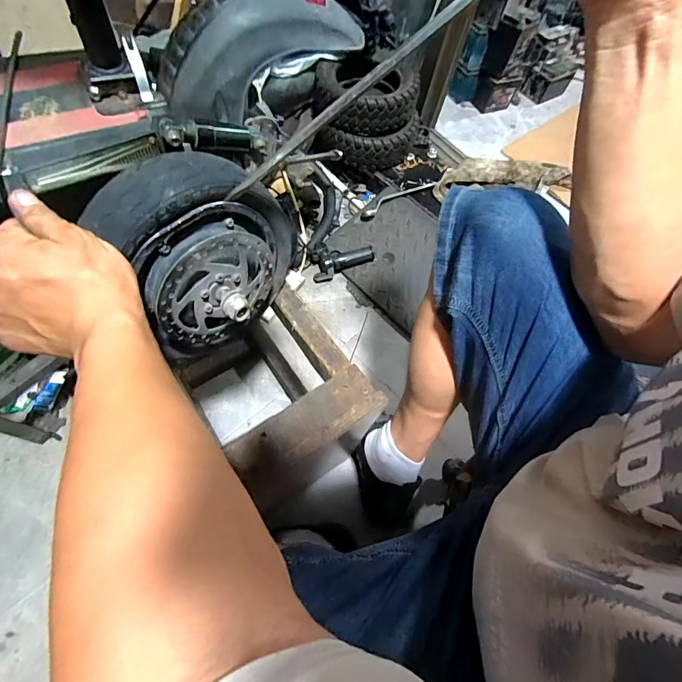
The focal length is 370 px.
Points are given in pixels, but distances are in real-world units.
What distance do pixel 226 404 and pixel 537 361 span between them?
572mm

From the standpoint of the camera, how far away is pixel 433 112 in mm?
1100

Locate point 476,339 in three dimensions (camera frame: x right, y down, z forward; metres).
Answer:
(0.150, -0.001, 0.410)

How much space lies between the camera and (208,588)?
13.0 centimetres

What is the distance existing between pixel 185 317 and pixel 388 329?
21.39 inches

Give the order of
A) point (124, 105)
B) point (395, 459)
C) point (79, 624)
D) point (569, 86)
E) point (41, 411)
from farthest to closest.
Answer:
point (569, 86)
point (41, 411)
point (395, 459)
point (124, 105)
point (79, 624)

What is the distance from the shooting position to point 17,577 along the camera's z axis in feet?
1.895

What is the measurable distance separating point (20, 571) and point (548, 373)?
81.1 centimetres

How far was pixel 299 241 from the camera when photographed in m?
0.881

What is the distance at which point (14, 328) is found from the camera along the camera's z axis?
274mm

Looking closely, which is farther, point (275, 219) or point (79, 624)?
point (275, 219)

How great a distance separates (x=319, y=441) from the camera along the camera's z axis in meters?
0.406

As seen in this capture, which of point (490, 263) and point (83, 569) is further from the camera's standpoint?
point (490, 263)

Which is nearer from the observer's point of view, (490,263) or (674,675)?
(674,675)

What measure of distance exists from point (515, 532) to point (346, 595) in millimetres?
117

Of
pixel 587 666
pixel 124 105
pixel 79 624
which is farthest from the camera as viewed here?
pixel 124 105

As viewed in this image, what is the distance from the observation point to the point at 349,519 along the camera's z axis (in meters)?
0.654

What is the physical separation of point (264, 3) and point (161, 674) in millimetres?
577

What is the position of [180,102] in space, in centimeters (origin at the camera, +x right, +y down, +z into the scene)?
(-19.1, -28.4, 44.4)

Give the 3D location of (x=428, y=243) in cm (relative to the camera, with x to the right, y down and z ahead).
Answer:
(21.6, -24.1, 92.3)

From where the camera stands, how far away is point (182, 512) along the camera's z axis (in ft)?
0.506

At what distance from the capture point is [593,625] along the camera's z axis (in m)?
0.152

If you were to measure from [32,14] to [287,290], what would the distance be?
0.833 meters
